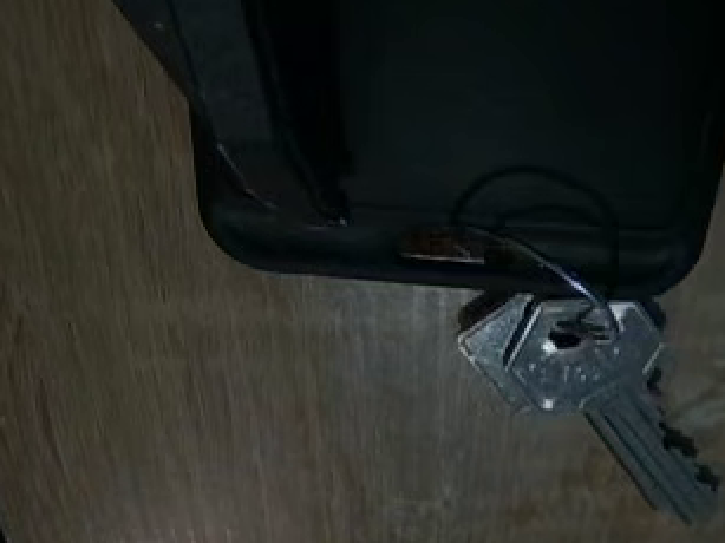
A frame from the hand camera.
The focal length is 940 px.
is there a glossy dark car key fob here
No.
